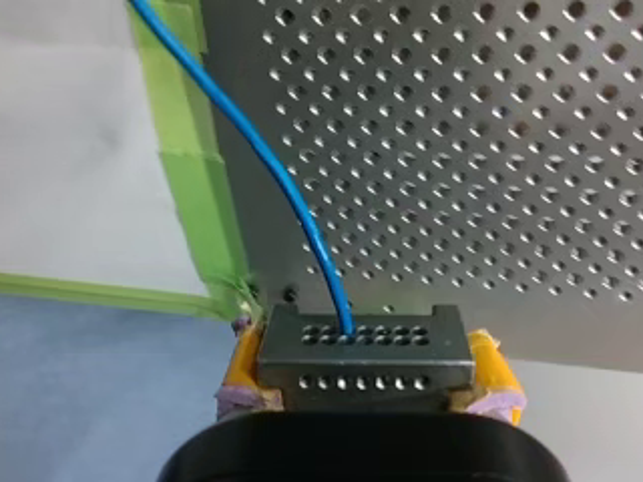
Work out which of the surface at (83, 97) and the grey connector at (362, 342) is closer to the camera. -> The grey connector at (362, 342), by the look of it.
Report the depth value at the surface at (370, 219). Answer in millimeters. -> It's roughly 377 mm from the lens.
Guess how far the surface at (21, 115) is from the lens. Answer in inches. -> Looks like 16.5 in.
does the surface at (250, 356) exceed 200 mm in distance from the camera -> no
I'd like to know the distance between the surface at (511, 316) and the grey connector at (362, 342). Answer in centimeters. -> ~29.2 cm
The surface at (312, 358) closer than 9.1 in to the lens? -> yes
